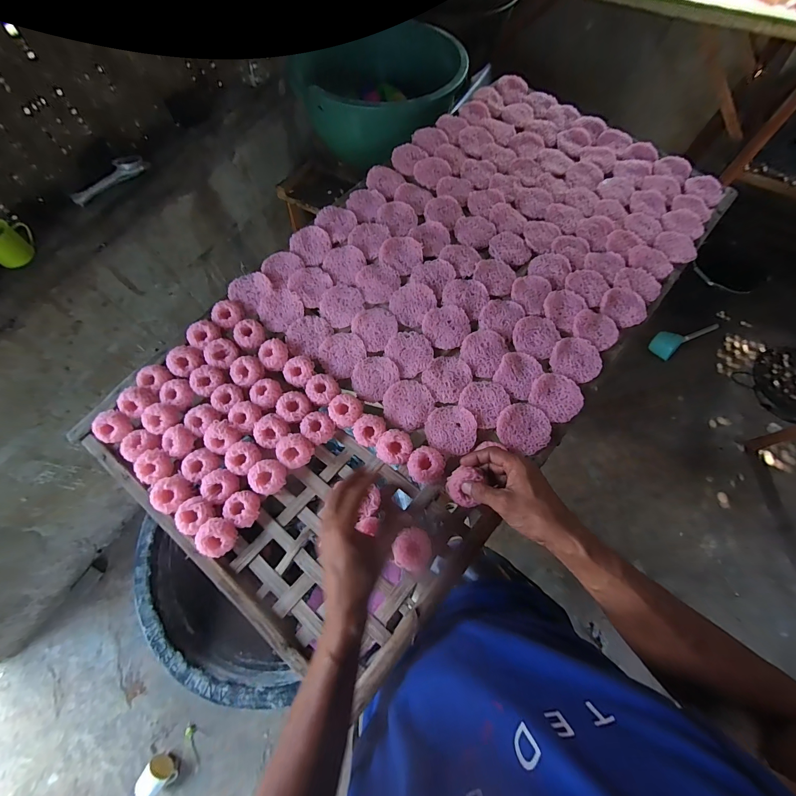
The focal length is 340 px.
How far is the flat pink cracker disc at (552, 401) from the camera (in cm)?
51.6
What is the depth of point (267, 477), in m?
0.483
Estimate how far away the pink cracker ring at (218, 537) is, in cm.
46.2
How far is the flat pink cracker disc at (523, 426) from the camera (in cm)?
50.3
